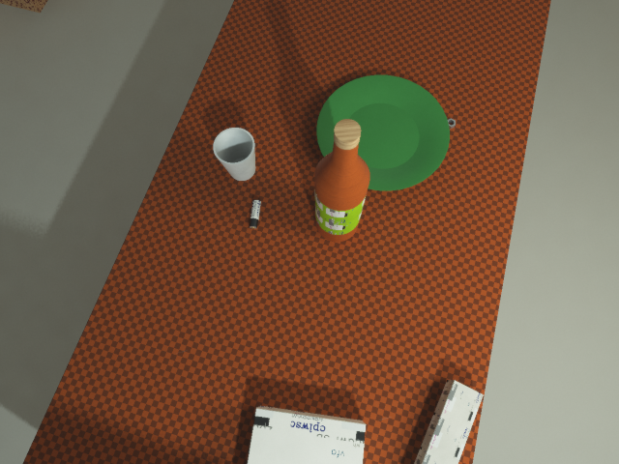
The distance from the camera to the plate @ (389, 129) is 32.4 inches.
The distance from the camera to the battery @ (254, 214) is 30.0 inches.
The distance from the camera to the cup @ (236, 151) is 31.1 inches.
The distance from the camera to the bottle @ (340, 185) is 22.1 inches.
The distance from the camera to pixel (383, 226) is 30.1 inches.
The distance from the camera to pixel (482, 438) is 49.3 inches.
